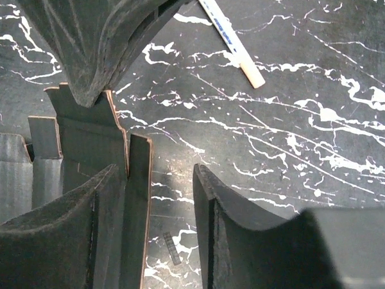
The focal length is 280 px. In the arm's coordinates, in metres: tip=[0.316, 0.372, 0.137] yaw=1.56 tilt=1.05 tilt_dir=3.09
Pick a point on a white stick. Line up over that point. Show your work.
White stick: pixel (232, 40)
Spot straight below the gripper: (155, 170)
Gap right in the image ≈ 0.080 m
Gap up in the image ≈ 0.136 m
Image right, in the arm's axes = (cos(yaw), sin(yaw)) = (cos(1.56), sin(1.56)) = (0.011, 1.000)
Image up, in the arm's axes = (-sin(yaw), cos(yaw)) = (-1.000, 0.011)
Move = gap right * image right + gap up * image up = 0.080 * (0.011, 1.000) + 0.136 * (-1.000, 0.011) = (-0.135, 0.081) m
Target = tip + move = (0.316, 0.372) + (-0.135, 0.081) = (0.181, 0.453) m
Length of the move = sqrt((-0.135)^2 + 0.081^2) = 0.157 m
Lined up already (within 0.02 m)? 0.157 >= 0.02, so no
